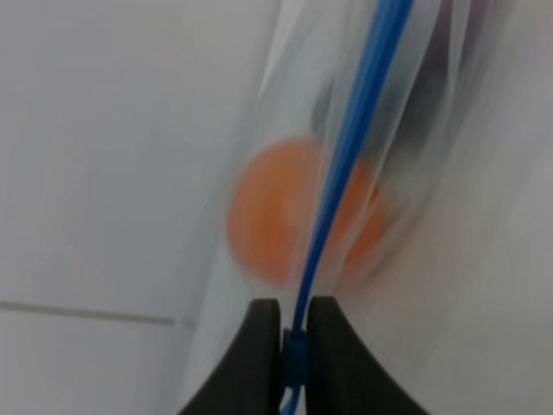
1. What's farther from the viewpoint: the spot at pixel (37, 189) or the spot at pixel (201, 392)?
spot at pixel (37, 189)
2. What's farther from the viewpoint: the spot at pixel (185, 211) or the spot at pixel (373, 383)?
spot at pixel (185, 211)
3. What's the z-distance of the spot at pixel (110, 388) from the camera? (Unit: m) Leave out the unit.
0.505
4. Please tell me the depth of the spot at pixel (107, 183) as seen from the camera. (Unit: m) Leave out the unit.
0.474
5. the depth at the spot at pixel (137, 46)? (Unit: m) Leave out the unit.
0.468
